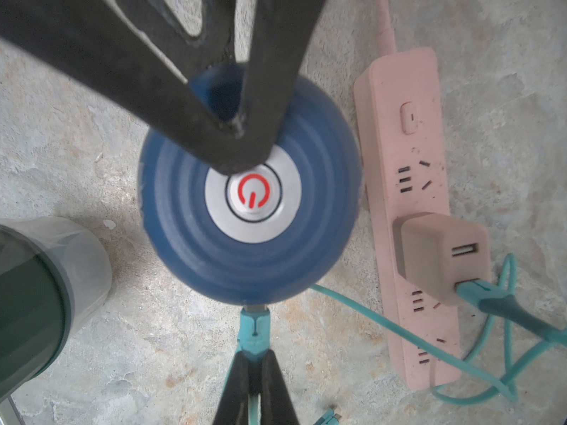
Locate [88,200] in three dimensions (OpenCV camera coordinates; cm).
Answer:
(-15.2, -0.9, 16.7)

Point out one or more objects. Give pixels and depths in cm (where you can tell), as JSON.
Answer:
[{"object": "pink adapter", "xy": [438, 254], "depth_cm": 13.8}, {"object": "teal cable plug", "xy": [255, 326]}, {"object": "pink power strip", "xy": [405, 177], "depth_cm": 18.2}]

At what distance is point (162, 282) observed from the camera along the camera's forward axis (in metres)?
0.183

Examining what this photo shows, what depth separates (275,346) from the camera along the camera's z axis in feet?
0.678

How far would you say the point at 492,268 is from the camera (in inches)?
9.31

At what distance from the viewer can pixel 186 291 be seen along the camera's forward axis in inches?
7.40

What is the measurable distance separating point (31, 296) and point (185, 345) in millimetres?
121

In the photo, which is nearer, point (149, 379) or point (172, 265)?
point (172, 265)

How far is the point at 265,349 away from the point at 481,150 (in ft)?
0.776

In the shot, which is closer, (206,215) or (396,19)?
(206,215)

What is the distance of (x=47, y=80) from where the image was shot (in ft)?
0.511

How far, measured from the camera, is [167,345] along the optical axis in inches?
7.43

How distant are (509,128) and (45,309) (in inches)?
13.58

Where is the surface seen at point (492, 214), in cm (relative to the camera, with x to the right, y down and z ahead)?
(17.7, 0.2, 23.0)

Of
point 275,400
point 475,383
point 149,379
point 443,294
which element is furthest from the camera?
point 475,383

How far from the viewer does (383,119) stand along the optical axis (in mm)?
176

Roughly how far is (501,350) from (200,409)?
286 mm

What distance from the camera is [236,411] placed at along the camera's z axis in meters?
0.061
